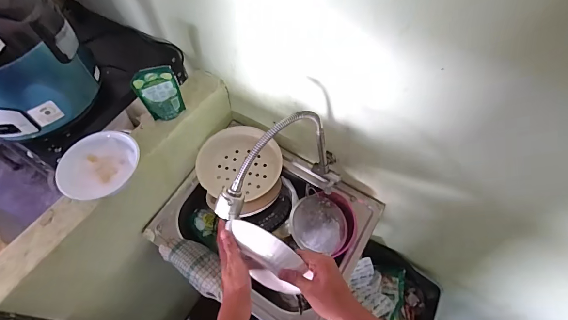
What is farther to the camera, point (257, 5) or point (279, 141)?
point (279, 141)

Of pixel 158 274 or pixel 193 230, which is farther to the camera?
pixel 158 274

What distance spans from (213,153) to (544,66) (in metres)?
0.771

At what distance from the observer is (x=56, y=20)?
551 millimetres

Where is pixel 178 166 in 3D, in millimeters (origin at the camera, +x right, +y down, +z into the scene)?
(-290, 18, 864)

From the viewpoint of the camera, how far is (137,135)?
74.1cm

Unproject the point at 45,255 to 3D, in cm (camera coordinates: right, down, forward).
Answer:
(-44.4, 17.8, 58.6)

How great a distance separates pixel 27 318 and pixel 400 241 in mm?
934

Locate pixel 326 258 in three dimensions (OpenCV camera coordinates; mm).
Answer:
(71, 161, 517)

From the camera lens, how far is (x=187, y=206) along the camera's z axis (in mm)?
850

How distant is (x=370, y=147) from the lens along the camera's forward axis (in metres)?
0.689

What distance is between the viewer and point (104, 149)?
0.656 m

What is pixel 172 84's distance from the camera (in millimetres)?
696

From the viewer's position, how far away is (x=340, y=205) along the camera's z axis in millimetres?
846

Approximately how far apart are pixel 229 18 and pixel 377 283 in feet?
2.954

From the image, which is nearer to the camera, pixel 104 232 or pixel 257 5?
pixel 257 5

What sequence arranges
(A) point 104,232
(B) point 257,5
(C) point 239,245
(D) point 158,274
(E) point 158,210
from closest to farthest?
(C) point 239,245 < (B) point 257,5 < (A) point 104,232 < (E) point 158,210 < (D) point 158,274

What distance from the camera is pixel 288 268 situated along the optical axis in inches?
21.19

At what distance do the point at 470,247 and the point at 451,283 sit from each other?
0.750ft

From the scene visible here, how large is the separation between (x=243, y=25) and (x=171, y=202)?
1.583 feet

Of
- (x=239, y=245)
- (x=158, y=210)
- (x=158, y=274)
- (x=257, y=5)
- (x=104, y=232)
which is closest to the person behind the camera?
(x=239, y=245)

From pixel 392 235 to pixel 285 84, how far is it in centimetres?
59.4

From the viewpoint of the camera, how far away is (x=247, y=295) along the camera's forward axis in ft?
1.732
